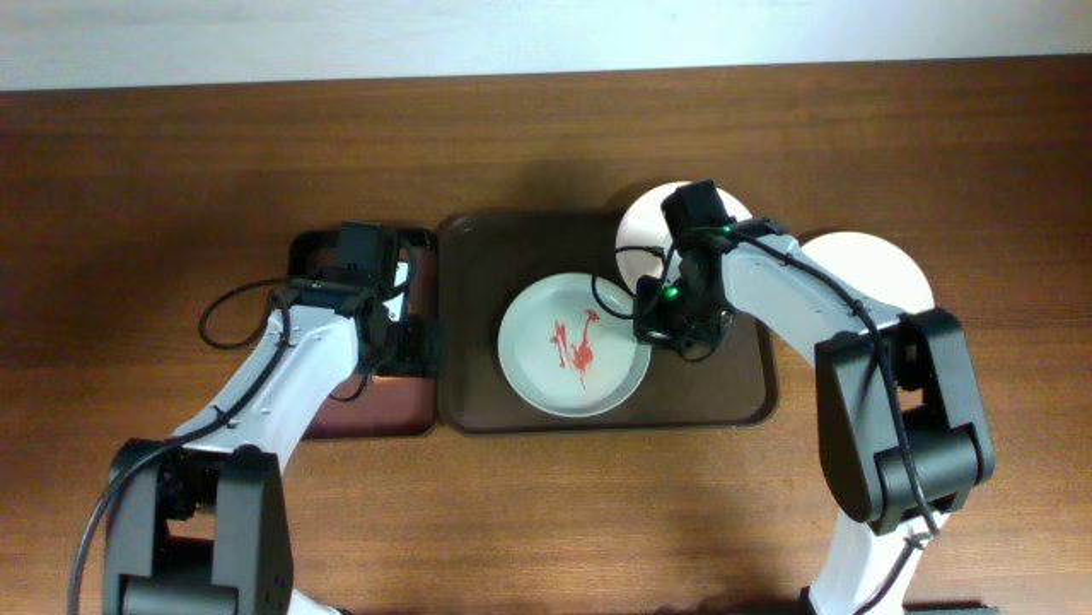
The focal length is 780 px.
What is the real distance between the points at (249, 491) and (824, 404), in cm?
36.5
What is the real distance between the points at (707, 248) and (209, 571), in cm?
46.8
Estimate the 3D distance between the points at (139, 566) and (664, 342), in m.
0.56
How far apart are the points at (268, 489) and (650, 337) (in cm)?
49.5
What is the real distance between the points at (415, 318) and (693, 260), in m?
0.30
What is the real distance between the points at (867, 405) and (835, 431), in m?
0.03
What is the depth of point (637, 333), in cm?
85.2
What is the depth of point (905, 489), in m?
0.50
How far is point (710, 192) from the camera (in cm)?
77.2
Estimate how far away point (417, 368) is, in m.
0.81
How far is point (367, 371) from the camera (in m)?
0.81
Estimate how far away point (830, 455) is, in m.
0.54
